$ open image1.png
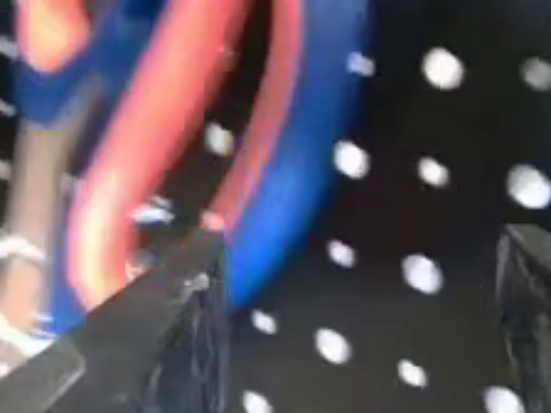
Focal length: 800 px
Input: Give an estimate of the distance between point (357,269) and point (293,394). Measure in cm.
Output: 3.2 cm
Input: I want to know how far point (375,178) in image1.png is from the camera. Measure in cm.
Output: 15.3 cm
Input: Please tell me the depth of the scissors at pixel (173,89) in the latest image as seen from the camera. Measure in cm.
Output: 14.9 cm
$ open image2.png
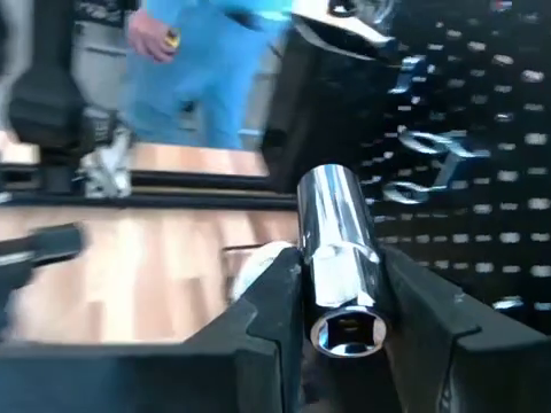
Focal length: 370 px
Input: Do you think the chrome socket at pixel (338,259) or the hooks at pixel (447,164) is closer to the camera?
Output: the chrome socket
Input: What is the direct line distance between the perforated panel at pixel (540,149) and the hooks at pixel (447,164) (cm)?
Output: 6.2 cm
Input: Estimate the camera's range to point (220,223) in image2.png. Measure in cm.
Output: 57.6 cm
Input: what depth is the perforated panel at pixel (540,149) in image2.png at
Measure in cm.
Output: 18.4 cm
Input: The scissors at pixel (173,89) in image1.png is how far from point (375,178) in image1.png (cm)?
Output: 4.2 cm
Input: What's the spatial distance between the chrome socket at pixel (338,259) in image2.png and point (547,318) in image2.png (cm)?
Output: 15.4 cm
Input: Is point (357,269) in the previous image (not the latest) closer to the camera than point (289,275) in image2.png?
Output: no
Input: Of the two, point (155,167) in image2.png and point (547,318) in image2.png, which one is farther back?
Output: point (155,167) in image2.png
